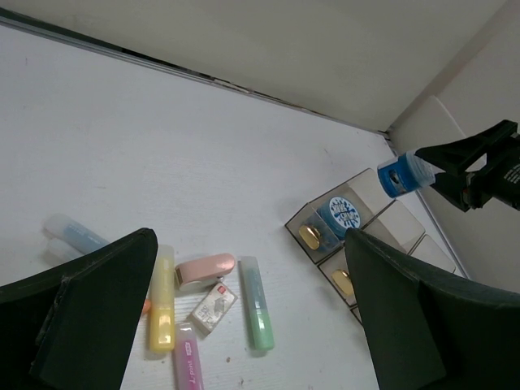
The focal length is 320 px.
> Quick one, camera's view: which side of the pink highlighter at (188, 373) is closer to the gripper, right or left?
right
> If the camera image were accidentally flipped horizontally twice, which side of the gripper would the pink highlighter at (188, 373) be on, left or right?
left
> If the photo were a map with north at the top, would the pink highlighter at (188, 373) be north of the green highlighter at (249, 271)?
no
